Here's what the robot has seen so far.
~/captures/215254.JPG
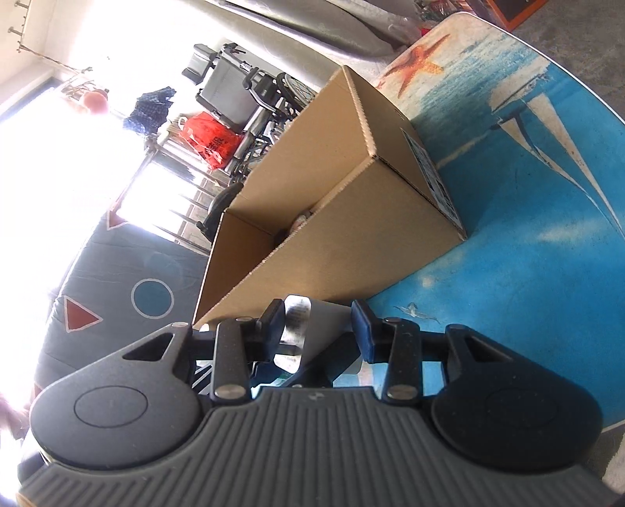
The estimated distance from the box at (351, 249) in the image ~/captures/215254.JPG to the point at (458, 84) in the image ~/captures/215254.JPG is 0.27 m.
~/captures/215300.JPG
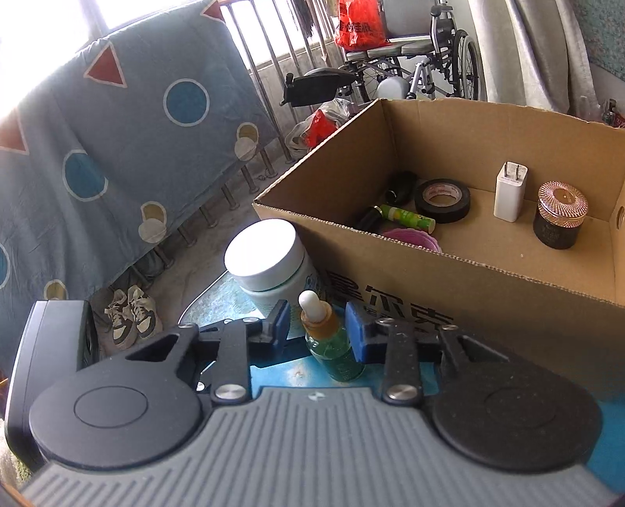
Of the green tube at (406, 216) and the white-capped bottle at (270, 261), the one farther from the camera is the green tube.
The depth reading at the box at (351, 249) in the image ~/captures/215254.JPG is 0.22 m.
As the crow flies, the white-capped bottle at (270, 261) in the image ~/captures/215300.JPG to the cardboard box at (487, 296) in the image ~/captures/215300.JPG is 0.13 m.
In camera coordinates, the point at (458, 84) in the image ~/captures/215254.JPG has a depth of 0.30 m.
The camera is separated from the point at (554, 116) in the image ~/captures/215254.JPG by 0.18 m.
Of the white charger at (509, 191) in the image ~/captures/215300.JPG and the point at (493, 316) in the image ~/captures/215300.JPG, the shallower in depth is the point at (493, 316) in the image ~/captures/215300.JPG.
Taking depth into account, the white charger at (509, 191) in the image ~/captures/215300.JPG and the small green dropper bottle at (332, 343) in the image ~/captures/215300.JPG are 0.24 m apart.
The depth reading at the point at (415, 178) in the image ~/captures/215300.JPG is 0.36 m.
